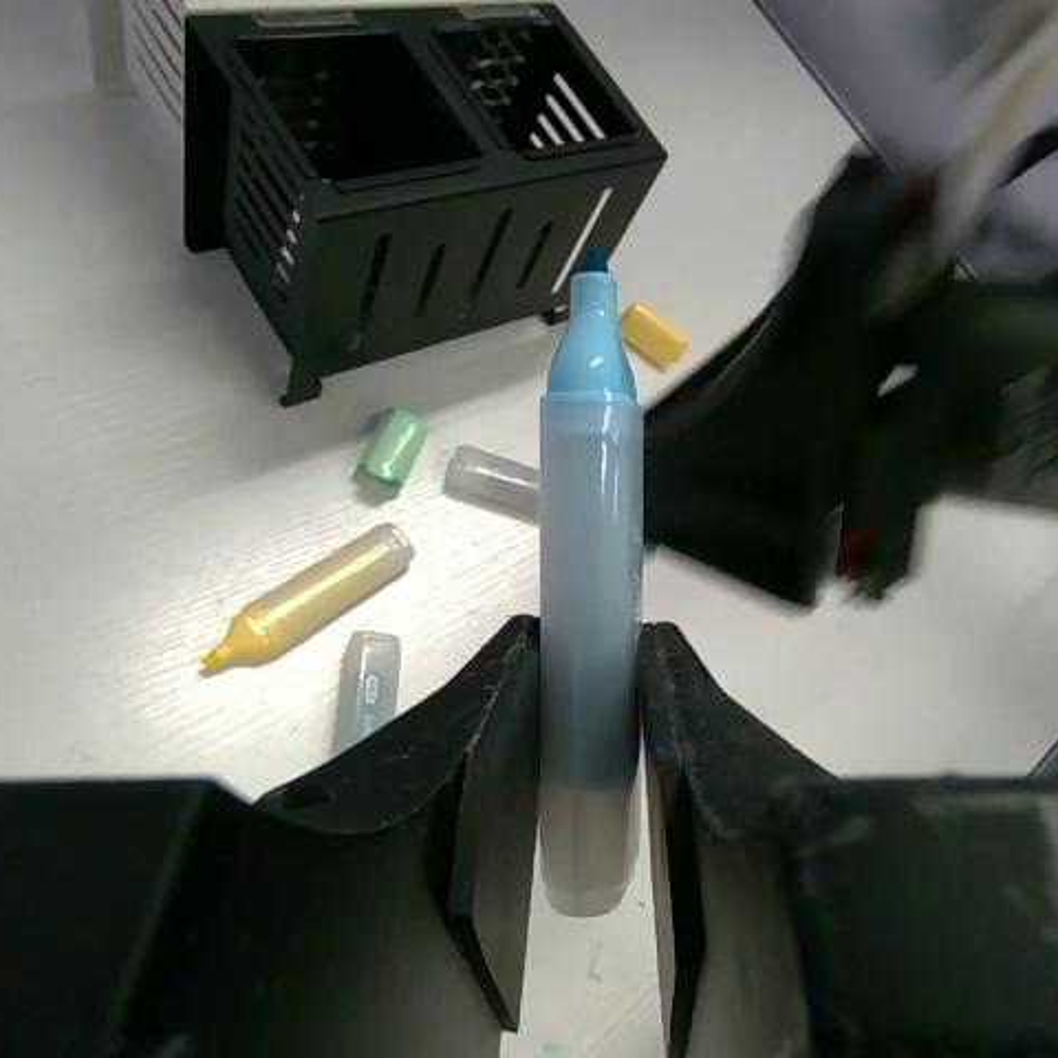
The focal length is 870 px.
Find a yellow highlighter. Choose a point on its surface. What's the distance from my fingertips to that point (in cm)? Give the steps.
Where the fingertips would meet: pixel (593, 635), depth ≈ 14.9 cm
Yellow highlighter: pixel (309, 600), depth ≈ 37.3 cm
Forward = object depth - fingertip depth = 37.3 - 14.9 = 22.4 cm
Right of the fingertips ≈ -13.2 cm
Down from the fingertips ≈ 1.0 cm
Total distance = √(forward² + right² + down²) = √(22.4² + (-13.2)² + 1.0²) = 26.0 cm
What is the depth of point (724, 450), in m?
0.214
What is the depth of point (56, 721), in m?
0.323
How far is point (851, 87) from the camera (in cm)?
82.0
